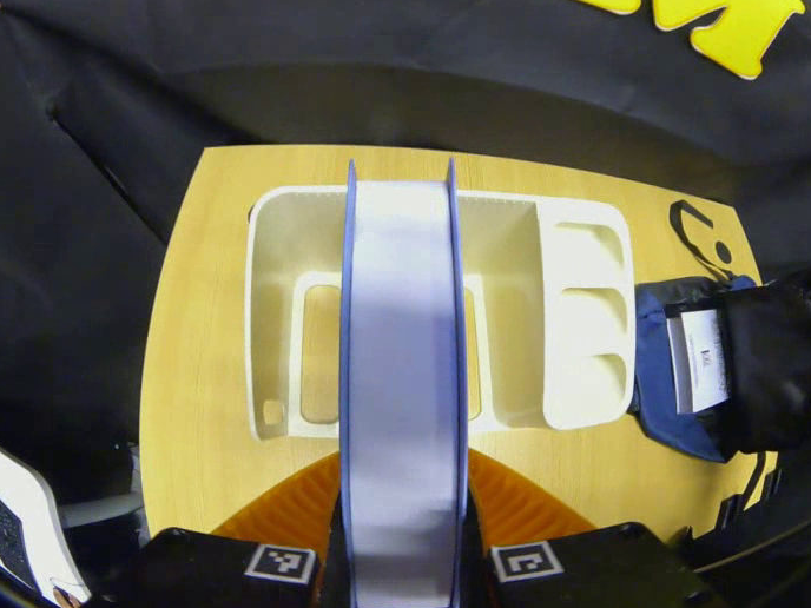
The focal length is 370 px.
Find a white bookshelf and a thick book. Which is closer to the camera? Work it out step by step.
White bookshelf: pixel (575, 325), depth ≈ 30.3 cm
Thick book: pixel (402, 385), depth ≈ 11.3 cm
Compare the depths: 11.3 < 30.3
Closer: thick book
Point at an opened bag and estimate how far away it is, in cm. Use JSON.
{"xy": [658, 385], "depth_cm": 43.4}
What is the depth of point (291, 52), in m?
0.326
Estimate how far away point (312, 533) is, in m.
0.080
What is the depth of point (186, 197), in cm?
46.1
